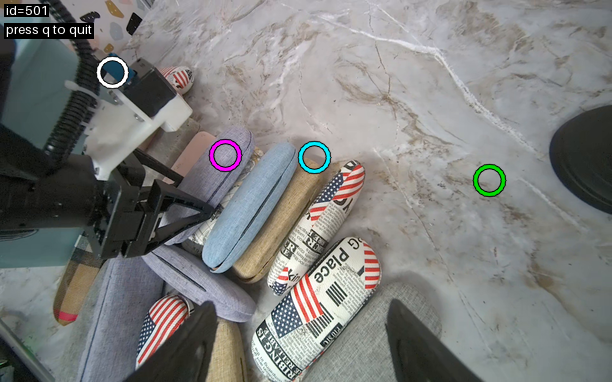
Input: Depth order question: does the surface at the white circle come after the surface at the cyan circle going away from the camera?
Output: no
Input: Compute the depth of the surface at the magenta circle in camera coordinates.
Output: approximately 24.2 centimetres
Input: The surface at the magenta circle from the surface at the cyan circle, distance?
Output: approximately 12.2 centimetres
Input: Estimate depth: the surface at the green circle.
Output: approximately 24.2 centimetres
